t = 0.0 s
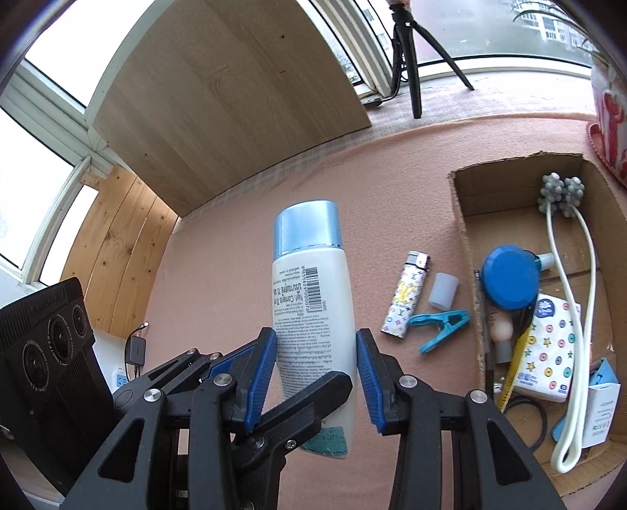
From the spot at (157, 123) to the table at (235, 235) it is 32 centimeters.
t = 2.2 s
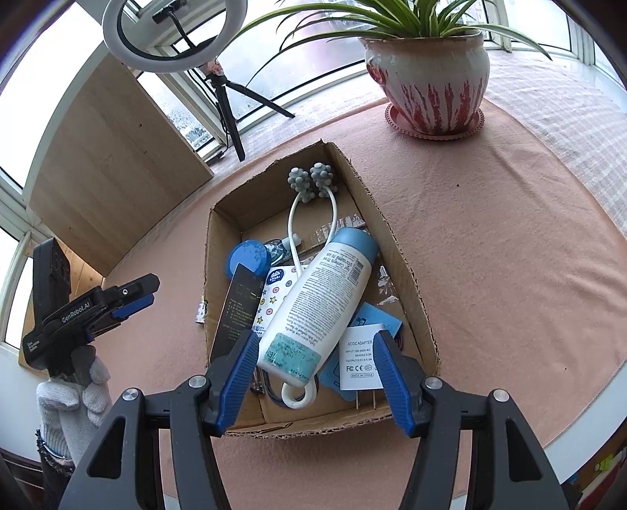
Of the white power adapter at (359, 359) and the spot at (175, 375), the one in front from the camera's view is the white power adapter at (359, 359).
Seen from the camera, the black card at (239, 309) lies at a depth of 21 centimeters.
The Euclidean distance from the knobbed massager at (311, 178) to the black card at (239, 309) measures 16 centimeters.
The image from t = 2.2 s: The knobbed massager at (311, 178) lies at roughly 26 centimeters from the camera.
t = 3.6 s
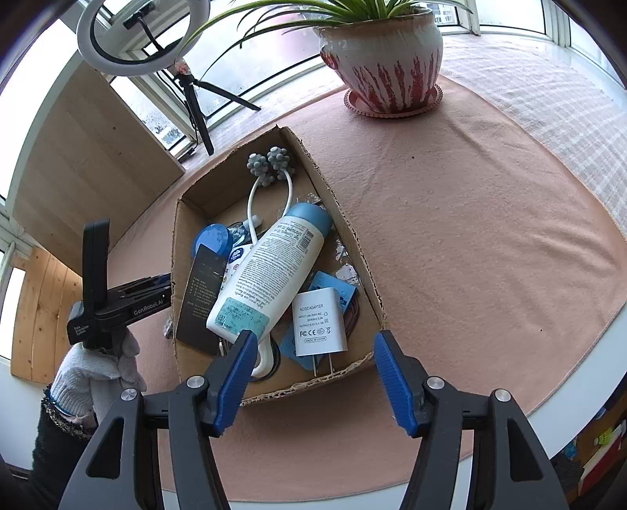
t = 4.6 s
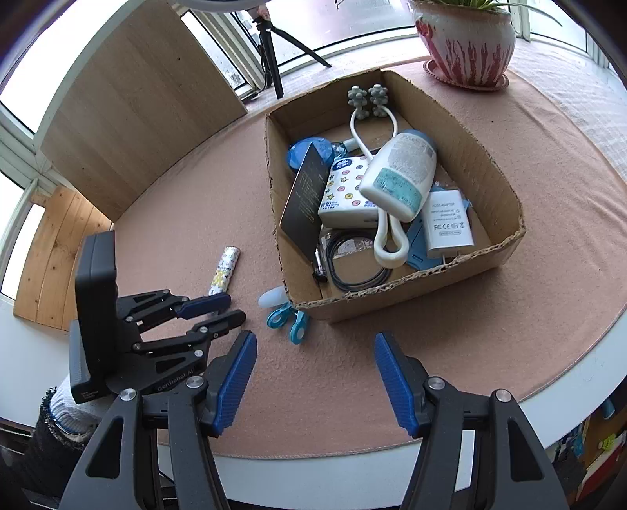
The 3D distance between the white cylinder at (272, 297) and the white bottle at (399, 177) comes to 15 centimeters.
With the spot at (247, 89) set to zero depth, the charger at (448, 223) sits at -32 centimeters.
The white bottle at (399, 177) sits 13 centimeters from the camera.
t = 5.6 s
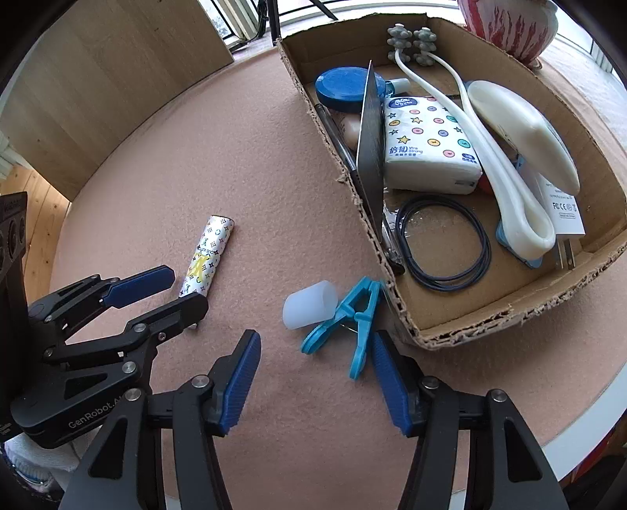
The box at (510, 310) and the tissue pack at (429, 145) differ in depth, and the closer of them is the box.
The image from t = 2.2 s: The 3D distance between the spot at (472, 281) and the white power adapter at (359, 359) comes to 12 centimeters.
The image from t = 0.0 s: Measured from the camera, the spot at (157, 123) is 36 centimeters away.
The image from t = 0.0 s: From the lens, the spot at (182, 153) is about 43 centimeters away.
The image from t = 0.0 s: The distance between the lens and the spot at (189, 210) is 58 centimeters.
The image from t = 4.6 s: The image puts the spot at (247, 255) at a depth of 27 centimeters.
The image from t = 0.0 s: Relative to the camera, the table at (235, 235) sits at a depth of 40 centimeters.
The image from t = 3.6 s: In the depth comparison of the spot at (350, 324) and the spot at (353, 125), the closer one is the spot at (350, 324).
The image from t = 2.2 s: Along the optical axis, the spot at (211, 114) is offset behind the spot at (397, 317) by 24 centimeters.
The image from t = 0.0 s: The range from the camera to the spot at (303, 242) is 11 centimeters.
